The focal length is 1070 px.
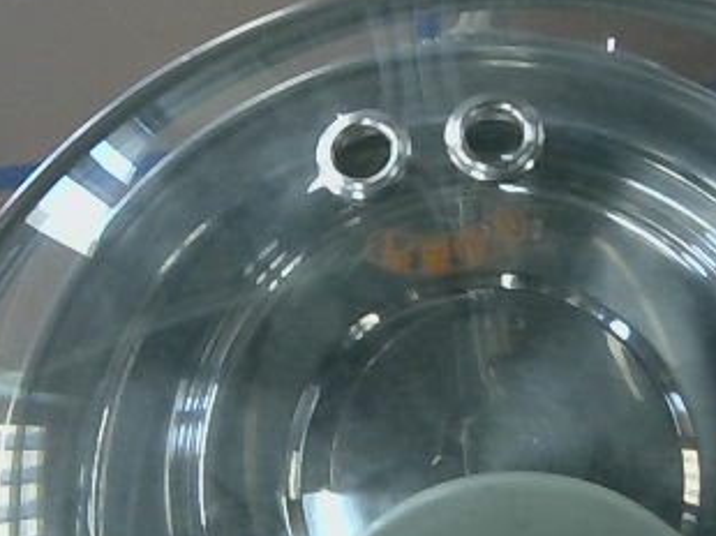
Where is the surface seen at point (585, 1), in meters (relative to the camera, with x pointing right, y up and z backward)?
(0.043, 0.050, -0.197)

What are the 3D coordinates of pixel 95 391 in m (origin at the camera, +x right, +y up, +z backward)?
(-0.054, -0.025, -0.225)

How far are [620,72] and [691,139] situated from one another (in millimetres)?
20

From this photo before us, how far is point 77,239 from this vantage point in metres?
0.212

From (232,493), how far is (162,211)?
0.234 feet

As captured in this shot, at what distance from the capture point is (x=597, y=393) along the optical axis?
0.871 ft

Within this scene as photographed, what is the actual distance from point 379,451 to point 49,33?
24.5 centimetres

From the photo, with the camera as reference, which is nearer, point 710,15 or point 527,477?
point 527,477

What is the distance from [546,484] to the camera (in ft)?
0.517

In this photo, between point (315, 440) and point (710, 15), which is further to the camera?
point (315, 440)

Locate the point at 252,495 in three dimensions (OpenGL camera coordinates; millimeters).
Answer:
(-24, -53, -252)

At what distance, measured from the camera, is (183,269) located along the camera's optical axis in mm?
227

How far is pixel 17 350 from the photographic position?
21.3cm

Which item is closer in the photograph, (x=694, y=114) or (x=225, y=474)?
(x=694, y=114)

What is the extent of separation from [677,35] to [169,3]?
26.5cm

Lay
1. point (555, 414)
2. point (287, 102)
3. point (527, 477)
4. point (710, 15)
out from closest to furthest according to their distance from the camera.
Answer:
point (527, 477)
point (710, 15)
point (287, 102)
point (555, 414)

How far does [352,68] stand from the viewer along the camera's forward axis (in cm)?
20.9

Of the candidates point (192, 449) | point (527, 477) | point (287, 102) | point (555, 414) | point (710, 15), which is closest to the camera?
point (527, 477)

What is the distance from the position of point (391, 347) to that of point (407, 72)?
0.263 ft

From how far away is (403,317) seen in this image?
10.23 inches

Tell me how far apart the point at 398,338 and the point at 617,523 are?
115mm

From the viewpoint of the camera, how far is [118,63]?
420 mm

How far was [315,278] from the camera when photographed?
241 millimetres
